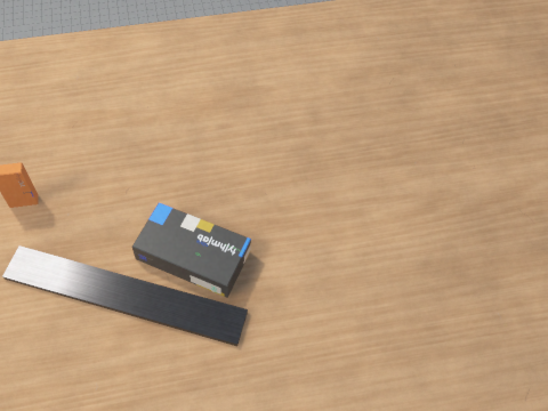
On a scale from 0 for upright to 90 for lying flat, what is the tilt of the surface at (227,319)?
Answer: about 90°
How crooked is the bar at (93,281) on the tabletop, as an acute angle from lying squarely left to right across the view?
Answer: about 14°
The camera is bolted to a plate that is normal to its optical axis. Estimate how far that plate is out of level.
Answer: about 32°
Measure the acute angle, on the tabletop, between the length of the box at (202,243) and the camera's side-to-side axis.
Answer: about 22°
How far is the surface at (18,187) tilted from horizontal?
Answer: about 90°
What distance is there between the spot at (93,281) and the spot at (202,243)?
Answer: about 11 cm
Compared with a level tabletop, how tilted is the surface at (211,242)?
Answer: about 0°
